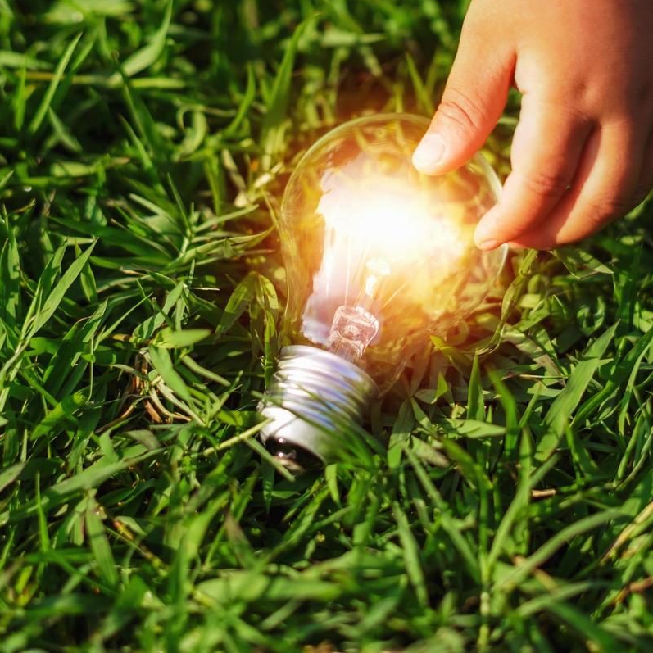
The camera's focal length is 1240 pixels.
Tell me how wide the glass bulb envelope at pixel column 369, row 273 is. Around 5.4 cm
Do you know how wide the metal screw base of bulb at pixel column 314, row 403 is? Around 2.4 cm
